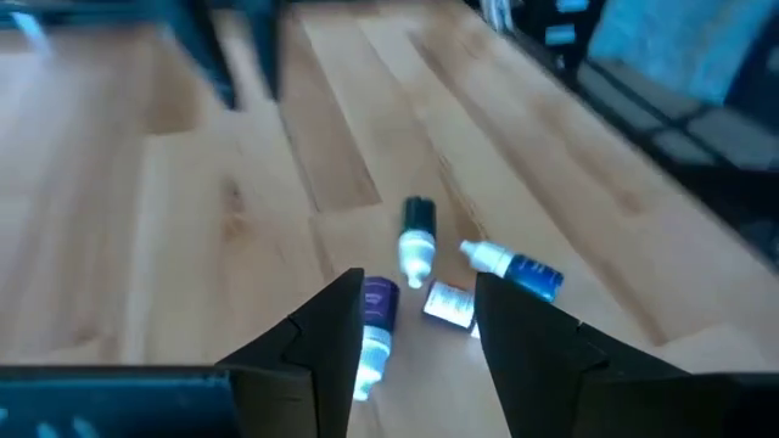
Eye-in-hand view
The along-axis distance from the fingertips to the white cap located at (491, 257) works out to 7.4 centimetres.
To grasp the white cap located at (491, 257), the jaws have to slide right.
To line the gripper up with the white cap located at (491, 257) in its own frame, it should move 3.6 centimetres right and 2.3 centimetres down.
